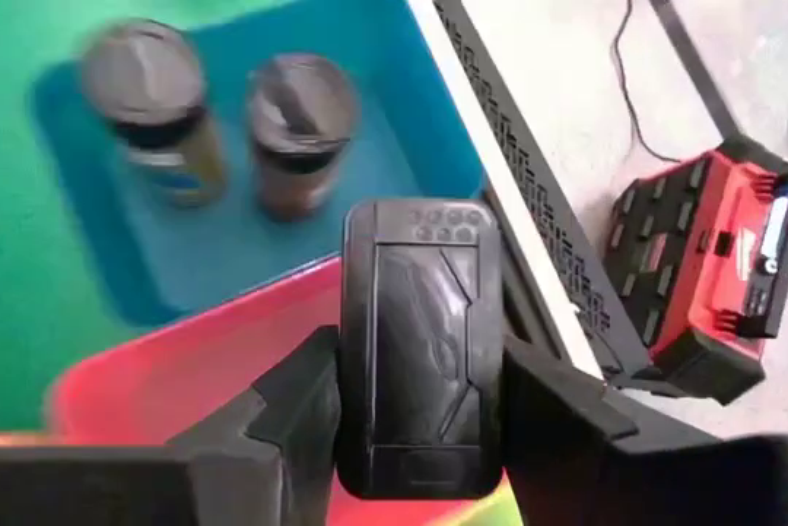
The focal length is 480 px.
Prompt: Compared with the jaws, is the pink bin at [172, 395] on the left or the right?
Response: left

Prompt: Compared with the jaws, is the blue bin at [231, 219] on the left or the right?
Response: left

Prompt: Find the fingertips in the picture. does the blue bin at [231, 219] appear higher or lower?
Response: higher

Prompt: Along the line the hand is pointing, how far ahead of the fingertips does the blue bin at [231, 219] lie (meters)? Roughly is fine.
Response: approx. 0.17 meters

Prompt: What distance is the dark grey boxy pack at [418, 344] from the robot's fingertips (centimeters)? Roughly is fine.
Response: approx. 2 centimeters

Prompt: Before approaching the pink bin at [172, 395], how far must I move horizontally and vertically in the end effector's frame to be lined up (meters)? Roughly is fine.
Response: left by 0.12 meters and down by 0.10 meters

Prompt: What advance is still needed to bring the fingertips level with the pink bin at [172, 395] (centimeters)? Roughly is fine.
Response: approx. 12 centimeters

